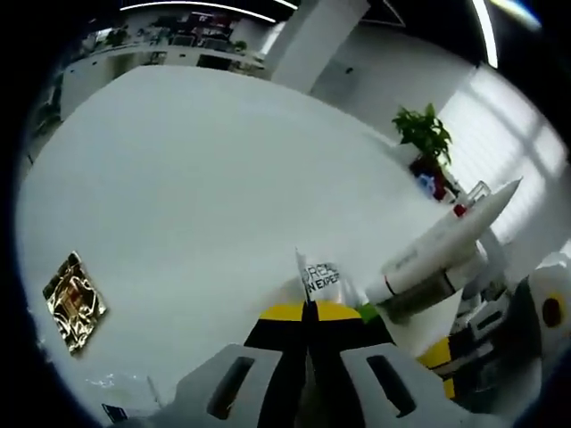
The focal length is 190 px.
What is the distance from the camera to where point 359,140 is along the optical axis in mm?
677

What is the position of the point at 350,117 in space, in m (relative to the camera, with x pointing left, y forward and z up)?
(-0.303, 1.079, 0.670)

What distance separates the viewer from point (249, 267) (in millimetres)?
147

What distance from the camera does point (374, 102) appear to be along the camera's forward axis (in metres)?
2.214

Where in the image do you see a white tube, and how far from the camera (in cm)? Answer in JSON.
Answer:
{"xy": [446, 236], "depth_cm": 11.9}

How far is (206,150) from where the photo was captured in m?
0.213

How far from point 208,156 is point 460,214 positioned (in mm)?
293

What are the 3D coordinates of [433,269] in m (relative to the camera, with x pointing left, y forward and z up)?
(-0.111, 0.130, -0.043)

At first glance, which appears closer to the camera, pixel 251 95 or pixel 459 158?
pixel 251 95

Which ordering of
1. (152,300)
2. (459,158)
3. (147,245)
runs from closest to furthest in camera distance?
(152,300)
(147,245)
(459,158)

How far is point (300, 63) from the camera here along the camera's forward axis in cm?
190.7

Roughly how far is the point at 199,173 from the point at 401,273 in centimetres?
23.1

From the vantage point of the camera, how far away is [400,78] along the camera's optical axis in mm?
1843

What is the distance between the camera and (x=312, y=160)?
329 millimetres

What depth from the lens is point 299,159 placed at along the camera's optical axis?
311 millimetres

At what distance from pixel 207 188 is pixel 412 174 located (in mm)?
981

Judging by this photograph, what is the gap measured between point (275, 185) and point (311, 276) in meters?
0.132

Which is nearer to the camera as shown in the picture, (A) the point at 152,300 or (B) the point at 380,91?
(A) the point at 152,300
